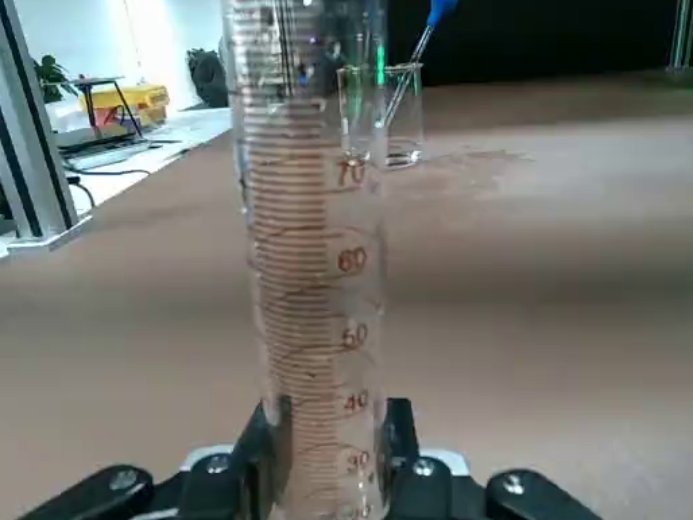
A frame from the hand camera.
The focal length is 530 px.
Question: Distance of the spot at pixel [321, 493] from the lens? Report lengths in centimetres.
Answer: roughly 12.5 cm

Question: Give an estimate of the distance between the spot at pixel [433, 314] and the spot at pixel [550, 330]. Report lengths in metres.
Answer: roughly 0.067 m

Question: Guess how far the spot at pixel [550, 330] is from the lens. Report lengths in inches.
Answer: roughly 11.1 in

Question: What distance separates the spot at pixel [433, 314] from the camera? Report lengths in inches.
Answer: roughly 12.3 in

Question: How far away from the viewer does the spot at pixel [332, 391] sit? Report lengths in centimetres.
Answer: roughly 11.6 cm

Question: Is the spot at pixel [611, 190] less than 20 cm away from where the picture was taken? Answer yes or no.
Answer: no

